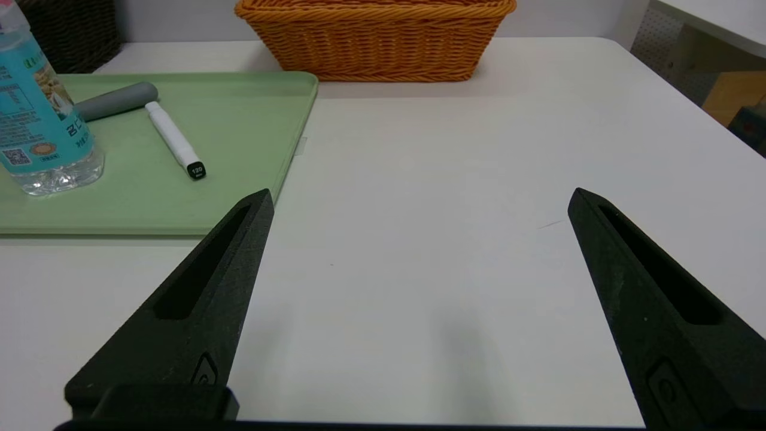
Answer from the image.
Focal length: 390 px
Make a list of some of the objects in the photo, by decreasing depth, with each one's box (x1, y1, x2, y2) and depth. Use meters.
brown wicker basket: [17, 0, 122, 73]; 0.470 m
brown wicker basket: [235, 0, 516, 81]; 0.411 m
gray cylindrical object: [75, 82, 159, 122]; 0.402 m
green tray: [0, 72, 318, 235]; 0.373 m
white marker pen: [145, 102, 206, 180]; 0.323 m
clear plastic bottle: [0, 0, 104, 195]; 0.281 m

